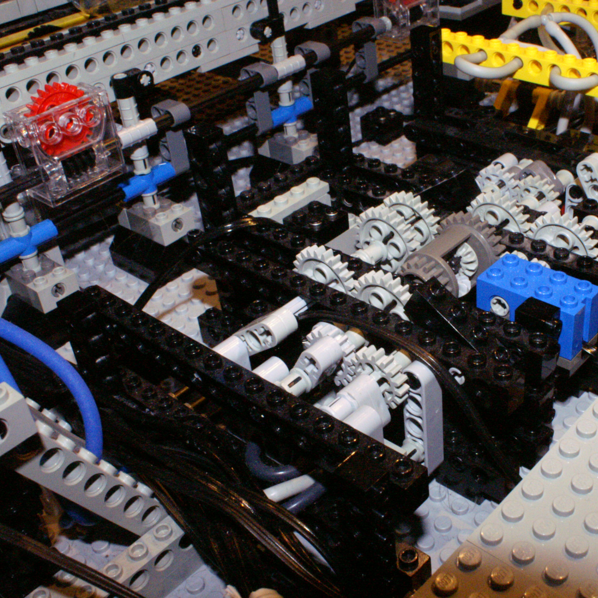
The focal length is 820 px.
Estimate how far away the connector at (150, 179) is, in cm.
33.6
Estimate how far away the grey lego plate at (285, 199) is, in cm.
29.0
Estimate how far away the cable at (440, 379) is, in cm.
22.5
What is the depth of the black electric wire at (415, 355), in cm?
22.5
